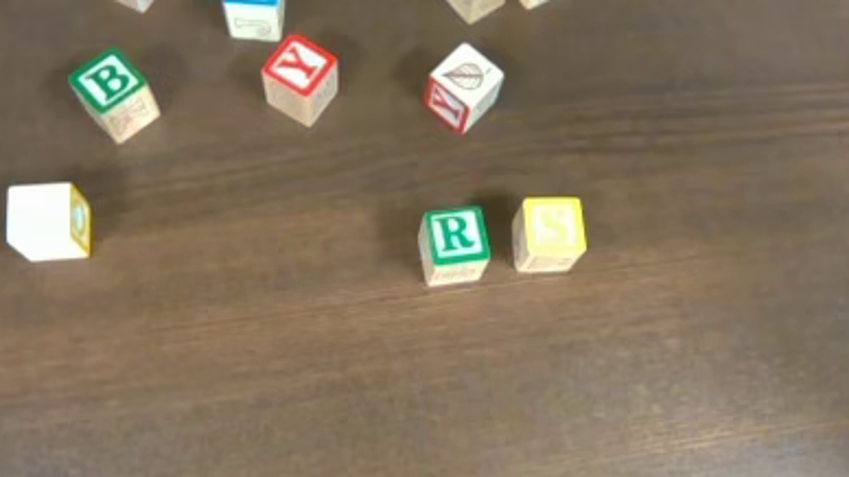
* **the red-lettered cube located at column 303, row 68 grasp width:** 39 mm.
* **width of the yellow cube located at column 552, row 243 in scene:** 35 mm.
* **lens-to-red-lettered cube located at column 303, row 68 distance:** 377 mm.
